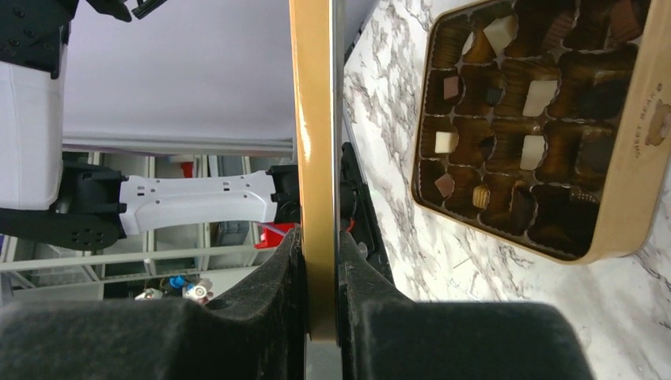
From where this photo was taken, how far away is the tin @ (625, 214) in centimeters?
20.0 cm

Give the depth of the spot at pixel (119, 26) relative to the camera. Report lengths in centimeters.
52.9 cm

how far is the spot at pixel (634, 321) from the lid @ (315, 157) in real life
Report lengths in centimeters.
26.5 cm

Compute the depth of the spot at pixel (110, 20) in camera coordinates. Report lengths in centimeters.
51.7 cm

